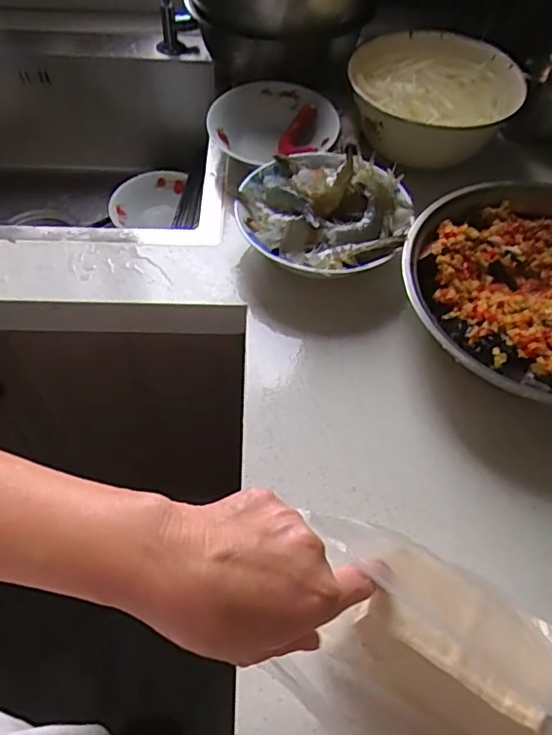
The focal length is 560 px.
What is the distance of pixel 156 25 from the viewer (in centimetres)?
84.5

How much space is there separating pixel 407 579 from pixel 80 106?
87.6 centimetres

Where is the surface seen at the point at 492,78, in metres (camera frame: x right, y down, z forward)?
(0.254, -0.340, 0.661)

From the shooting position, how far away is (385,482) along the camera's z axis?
0.454 metres

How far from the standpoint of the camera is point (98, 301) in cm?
54.9

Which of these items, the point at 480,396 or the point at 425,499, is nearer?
the point at 425,499

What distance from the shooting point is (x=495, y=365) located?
18.42 inches

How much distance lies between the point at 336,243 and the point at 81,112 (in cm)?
60.0

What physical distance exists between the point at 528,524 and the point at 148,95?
80.6cm

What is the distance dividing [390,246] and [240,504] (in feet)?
1.084

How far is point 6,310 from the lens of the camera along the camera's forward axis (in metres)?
0.561

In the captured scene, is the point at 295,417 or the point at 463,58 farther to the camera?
the point at 463,58

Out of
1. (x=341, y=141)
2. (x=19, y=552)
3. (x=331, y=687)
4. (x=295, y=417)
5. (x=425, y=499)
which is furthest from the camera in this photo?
(x=341, y=141)

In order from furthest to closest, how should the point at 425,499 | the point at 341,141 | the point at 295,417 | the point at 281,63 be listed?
the point at 281,63 > the point at 341,141 > the point at 295,417 > the point at 425,499

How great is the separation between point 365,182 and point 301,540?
1.321 ft

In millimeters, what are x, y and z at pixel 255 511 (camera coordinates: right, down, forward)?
(-10, 72, 280)

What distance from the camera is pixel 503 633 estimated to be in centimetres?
31.6

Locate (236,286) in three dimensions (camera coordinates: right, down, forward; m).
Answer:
(-0.039, -0.081, 0.562)

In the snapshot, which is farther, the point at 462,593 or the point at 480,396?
the point at 480,396

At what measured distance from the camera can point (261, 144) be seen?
0.694 meters

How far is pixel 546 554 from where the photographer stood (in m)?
0.426

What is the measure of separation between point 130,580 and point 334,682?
164mm

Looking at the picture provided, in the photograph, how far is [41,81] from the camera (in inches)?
33.16
